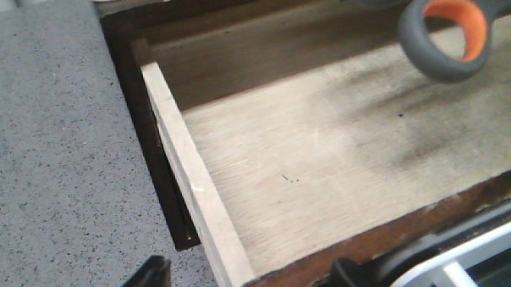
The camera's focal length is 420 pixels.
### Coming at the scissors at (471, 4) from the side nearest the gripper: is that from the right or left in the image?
left

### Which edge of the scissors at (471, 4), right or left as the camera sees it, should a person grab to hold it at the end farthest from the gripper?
right

